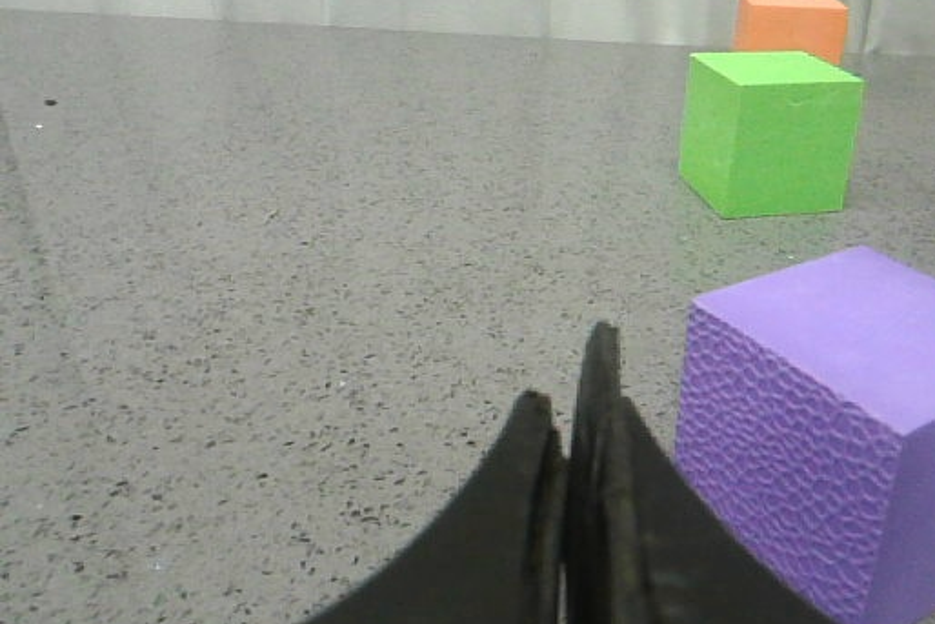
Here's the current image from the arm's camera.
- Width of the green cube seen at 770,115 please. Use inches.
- ~3.2 in.
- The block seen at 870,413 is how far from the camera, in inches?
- ~6.5 in.
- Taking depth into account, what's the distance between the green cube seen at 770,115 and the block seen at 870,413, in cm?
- ~23.9 cm.
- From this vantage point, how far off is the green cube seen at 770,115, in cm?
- ~38.5 cm.
